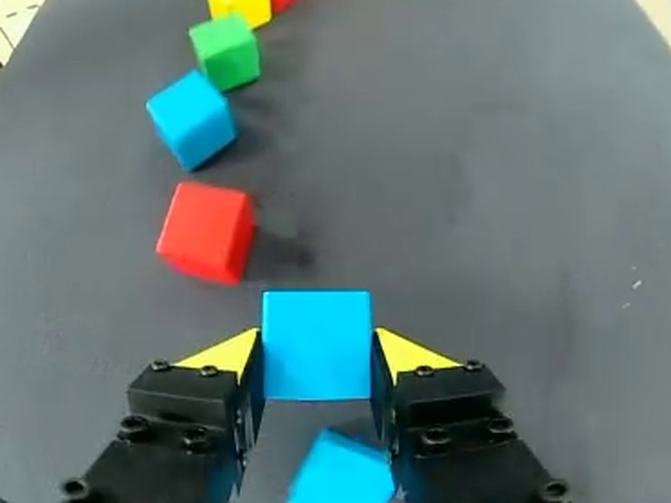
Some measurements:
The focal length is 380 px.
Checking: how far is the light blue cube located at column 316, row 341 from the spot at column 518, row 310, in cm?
10.8
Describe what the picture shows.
A black gripper holds a blue cube above a dark surface with several colored blocks on it.
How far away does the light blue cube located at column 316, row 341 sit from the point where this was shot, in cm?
10.6
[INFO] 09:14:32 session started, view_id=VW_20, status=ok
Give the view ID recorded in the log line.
VW_20
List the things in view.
Gripper, colored blocks, dark surface
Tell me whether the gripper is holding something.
Yes, the gripper is holding a blue cube.
